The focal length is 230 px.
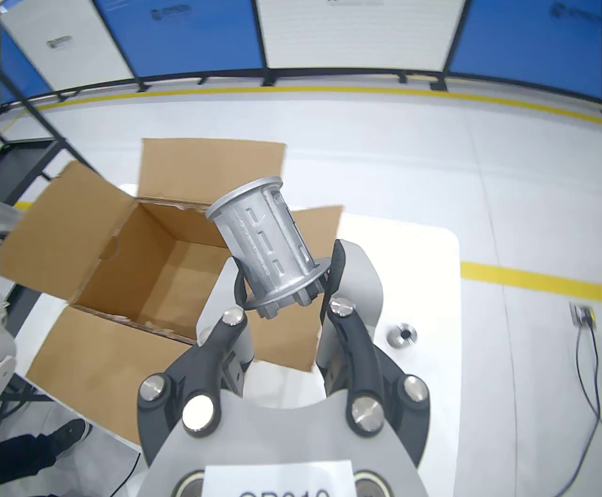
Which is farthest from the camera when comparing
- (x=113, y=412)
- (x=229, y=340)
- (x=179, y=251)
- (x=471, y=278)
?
(x=471, y=278)

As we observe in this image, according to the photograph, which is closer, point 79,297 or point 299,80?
point 79,297

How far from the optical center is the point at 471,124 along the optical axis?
1.547 meters

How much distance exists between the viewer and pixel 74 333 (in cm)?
32.7

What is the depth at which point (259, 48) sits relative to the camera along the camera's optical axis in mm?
1843

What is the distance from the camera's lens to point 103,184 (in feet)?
1.348

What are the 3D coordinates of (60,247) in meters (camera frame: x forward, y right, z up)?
(0.359, -0.383, 0.011)

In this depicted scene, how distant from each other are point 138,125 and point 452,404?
2758 mm

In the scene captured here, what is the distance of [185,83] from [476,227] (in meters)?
2.945

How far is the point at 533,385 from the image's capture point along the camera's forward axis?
0.781 meters

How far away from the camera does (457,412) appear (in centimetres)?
36.0

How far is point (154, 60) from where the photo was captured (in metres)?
2.083

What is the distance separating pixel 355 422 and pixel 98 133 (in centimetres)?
298.2

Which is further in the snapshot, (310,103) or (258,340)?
(310,103)

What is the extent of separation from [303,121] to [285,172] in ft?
1.904

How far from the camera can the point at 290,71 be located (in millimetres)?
1972

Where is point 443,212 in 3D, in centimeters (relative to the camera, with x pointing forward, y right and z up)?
(122.9, 83.5, 22.1)

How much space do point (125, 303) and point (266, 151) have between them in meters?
0.413

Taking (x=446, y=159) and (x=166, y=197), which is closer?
(x=166, y=197)

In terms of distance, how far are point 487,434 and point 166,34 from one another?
335.1 centimetres

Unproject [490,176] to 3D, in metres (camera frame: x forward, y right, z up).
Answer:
(1.313, 1.213, 0.472)

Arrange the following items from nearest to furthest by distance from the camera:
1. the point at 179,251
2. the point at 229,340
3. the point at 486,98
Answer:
the point at 229,340 → the point at 179,251 → the point at 486,98

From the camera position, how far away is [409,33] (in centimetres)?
152.4
